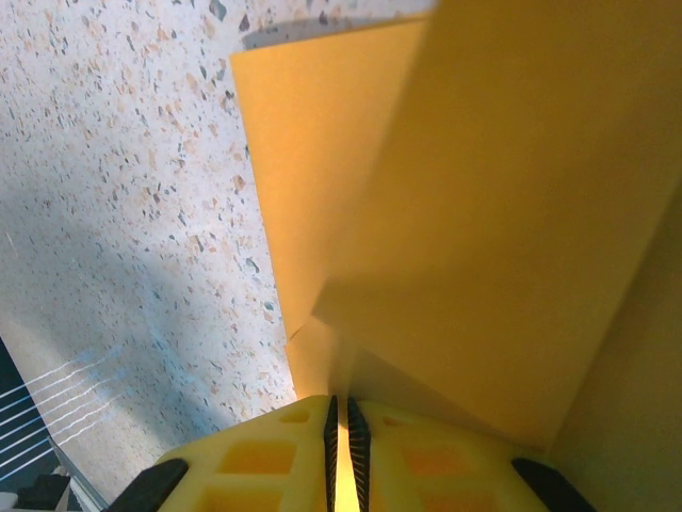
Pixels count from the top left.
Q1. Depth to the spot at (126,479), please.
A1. ~322 mm

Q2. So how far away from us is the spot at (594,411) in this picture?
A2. ~56 mm

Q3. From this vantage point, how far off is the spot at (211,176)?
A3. ~96 mm

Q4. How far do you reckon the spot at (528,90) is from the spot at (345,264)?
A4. ~40 mm

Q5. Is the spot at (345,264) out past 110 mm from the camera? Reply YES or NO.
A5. NO

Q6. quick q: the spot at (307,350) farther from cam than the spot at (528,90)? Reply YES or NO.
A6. YES

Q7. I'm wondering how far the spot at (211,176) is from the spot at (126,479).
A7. ~326 mm

